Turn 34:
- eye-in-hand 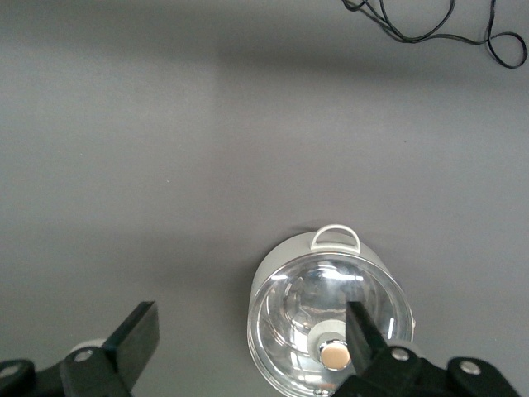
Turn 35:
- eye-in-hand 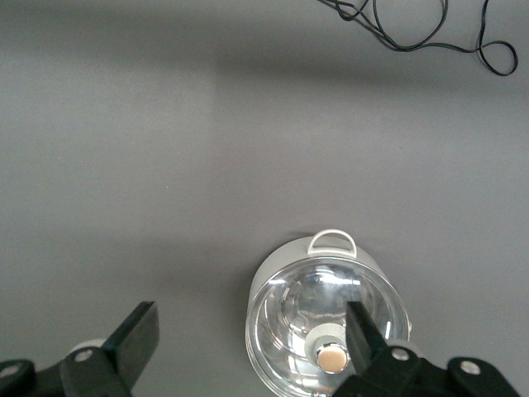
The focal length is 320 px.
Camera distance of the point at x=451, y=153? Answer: About 56.1 centimetres
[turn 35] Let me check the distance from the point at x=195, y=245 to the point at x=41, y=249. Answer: About 29.8 centimetres
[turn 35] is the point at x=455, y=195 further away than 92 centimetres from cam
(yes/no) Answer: No
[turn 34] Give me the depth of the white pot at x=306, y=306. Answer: About 57.8 centimetres
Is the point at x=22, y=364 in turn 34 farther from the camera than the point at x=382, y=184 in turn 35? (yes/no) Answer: No
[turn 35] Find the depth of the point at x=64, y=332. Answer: About 62.3 centimetres
